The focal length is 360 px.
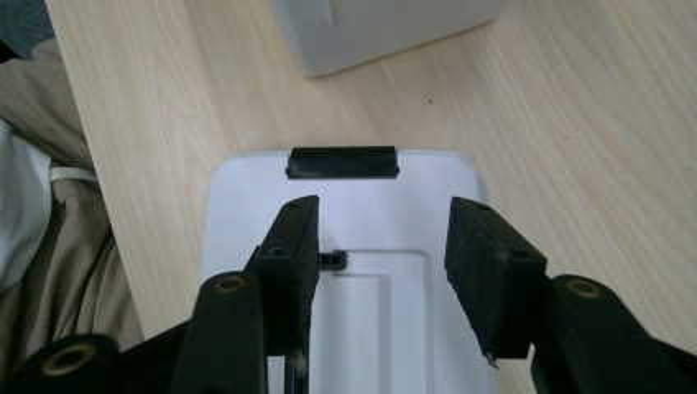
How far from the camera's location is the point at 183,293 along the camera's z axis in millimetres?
245

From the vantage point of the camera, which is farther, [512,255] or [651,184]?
[651,184]

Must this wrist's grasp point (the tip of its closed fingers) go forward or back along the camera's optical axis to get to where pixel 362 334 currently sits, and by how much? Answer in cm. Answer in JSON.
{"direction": "forward", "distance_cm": 9.8}

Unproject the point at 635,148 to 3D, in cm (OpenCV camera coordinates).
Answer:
(20.5, -3.5, 25.1)

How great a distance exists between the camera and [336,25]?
7.85 inches

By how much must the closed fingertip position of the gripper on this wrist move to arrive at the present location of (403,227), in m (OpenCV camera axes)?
(0.025, 0.010, 0.105)

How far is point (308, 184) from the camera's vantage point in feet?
0.731

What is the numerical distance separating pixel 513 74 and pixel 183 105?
0.809 ft

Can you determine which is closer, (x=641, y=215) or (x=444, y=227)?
(x=444, y=227)

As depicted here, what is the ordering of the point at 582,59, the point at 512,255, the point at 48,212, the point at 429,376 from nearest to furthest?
the point at 512,255, the point at 429,376, the point at 582,59, the point at 48,212

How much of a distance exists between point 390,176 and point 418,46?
4.46 inches

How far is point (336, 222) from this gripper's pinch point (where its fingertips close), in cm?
10.8

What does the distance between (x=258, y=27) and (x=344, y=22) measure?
105mm

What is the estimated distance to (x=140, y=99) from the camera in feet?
0.876

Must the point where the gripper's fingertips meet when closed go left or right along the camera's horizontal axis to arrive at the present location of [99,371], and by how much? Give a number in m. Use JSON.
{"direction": "left", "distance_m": 0.045}

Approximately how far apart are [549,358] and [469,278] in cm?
2.5

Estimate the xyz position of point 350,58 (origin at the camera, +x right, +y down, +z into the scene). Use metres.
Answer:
(0.003, -0.096, 0.244)

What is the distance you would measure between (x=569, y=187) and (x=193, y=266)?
10.59 inches

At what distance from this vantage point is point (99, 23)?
0.278 m

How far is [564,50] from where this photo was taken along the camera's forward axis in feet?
0.865

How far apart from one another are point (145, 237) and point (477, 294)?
0.242 metres

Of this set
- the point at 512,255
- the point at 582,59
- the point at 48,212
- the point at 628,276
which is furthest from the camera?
the point at 48,212

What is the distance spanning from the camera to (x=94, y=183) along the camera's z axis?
1.158ft

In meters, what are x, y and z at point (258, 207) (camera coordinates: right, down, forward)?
(-0.055, 0.006, 0.222)

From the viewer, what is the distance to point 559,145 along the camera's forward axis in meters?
0.253

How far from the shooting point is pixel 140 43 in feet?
0.899

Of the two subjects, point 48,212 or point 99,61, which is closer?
point 99,61
